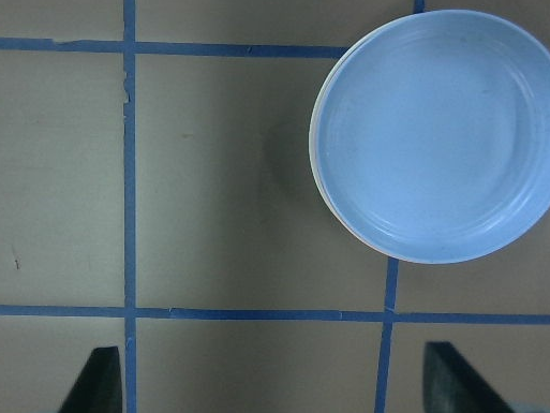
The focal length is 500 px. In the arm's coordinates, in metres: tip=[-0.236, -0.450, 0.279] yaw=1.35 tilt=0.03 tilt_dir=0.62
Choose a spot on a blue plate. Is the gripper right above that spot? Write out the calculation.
Blue plate: at (440, 138)
Where the gripper would land: (240, 199)
Gap right in the picture: about 0.175 m
Gap up in the picture: about 0.052 m
Picture right, in the arm's axes = (cos(yaw), sin(yaw)) = (cos(1.35), sin(1.35)) = (0.219, 0.976)
Picture up, in the arm's axes = (-sin(yaw), cos(yaw)) = (-0.976, 0.219)
Move = gap right * picture right + gap up * picture up = 0.175 * (0.219, 0.976) + 0.052 * (-0.976, 0.219) = (-0.012, 0.182) m
Target = tip + move = (-0.236, -0.450) + (-0.012, 0.182) = (-0.248, -0.268) m
Distance to move = sqrt((-0.012)^2 + 0.182^2) = 0.182 m
Lined up (within 0.02 m)? 0.182 >= 0.02, so no
